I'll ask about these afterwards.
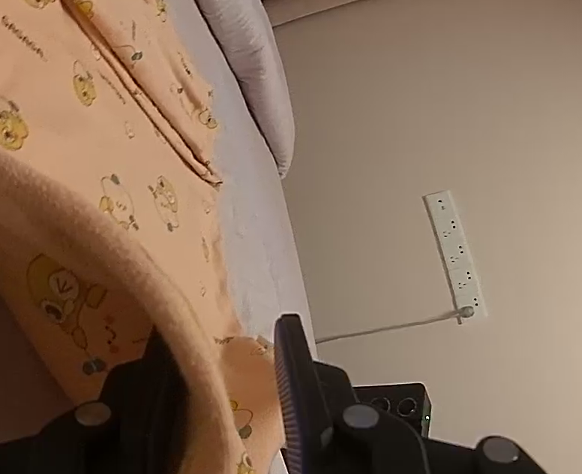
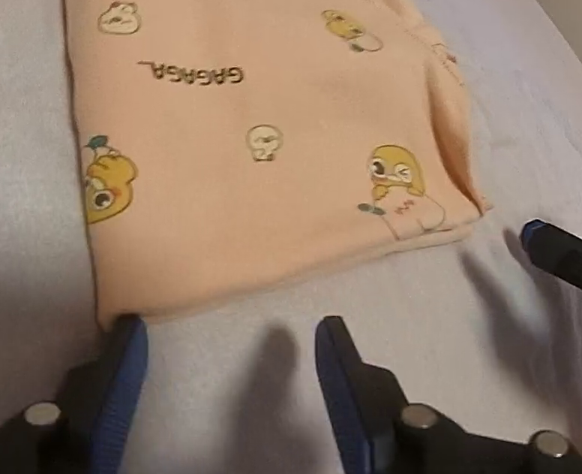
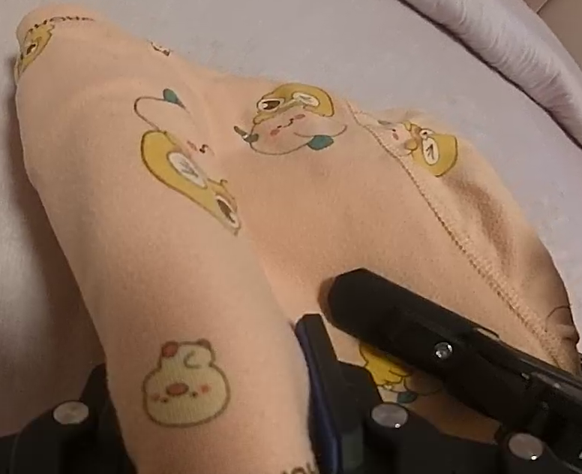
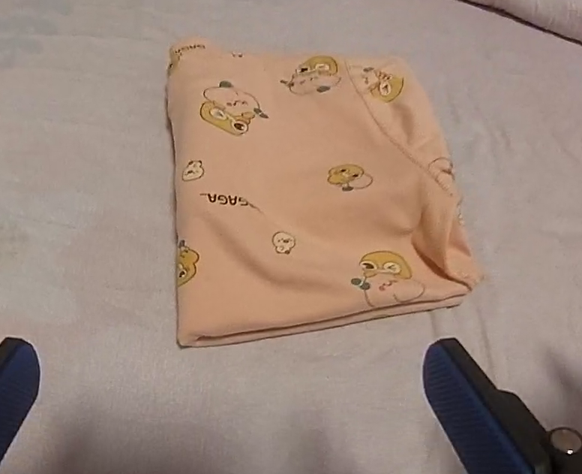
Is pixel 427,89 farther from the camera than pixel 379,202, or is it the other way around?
pixel 427,89
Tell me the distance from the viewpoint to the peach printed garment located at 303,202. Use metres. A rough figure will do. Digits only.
0.3
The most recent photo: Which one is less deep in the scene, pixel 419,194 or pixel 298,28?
pixel 419,194
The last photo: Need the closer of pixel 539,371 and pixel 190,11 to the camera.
pixel 539,371
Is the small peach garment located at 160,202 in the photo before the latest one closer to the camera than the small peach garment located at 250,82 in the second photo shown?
Yep
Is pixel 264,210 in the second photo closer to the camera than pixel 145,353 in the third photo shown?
Nope
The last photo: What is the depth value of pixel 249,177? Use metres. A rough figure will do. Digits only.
0.3
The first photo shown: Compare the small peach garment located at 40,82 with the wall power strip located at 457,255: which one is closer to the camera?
small peach garment
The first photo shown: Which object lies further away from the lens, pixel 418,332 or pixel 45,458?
pixel 418,332
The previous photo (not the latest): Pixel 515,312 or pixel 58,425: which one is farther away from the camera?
pixel 515,312
